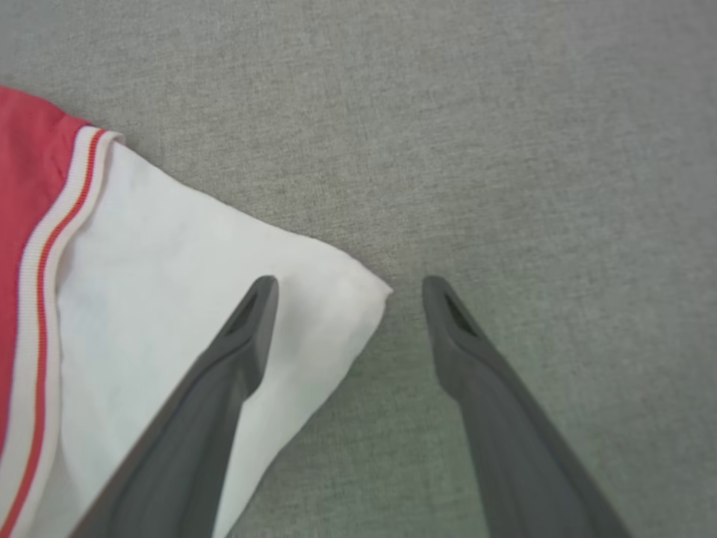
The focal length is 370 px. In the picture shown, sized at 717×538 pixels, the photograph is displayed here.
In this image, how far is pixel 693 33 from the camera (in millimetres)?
148

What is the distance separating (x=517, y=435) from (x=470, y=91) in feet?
0.415

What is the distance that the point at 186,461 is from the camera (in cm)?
6.0

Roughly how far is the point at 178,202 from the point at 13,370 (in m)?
0.084

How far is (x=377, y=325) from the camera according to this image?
12.5 centimetres

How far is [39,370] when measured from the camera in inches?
4.84

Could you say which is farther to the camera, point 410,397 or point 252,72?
point 252,72

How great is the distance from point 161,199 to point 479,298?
12.1 cm

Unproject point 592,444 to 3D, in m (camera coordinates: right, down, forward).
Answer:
(0.076, 0.057, 0.119)

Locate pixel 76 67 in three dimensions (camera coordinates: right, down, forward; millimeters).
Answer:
(-126, -90, 152)

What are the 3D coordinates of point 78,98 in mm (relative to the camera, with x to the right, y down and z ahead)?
(-121, -74, 148)

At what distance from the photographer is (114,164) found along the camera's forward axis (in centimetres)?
13.6

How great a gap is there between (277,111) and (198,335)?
9.0cm

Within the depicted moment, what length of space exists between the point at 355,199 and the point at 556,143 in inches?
3.09

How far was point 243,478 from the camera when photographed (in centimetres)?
11.8

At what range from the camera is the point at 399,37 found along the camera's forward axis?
0.486ft

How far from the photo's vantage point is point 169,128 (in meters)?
0.142

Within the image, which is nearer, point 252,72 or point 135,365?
point 135,365

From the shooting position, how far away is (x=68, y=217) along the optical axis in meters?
0.131
